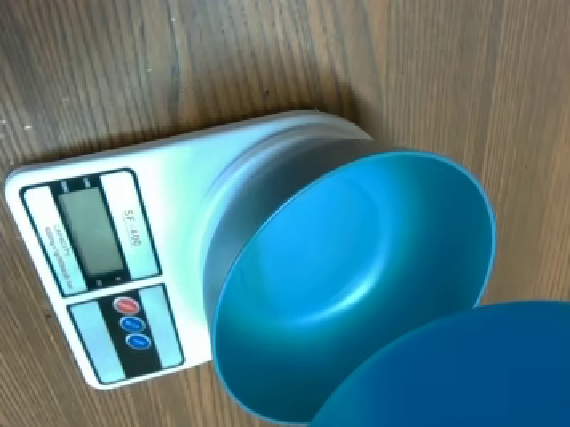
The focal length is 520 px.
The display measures twenty millimetres across.
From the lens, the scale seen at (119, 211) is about two hundred sixty-nine millimetres away.
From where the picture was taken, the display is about two hundred sixty-one millimetres away.
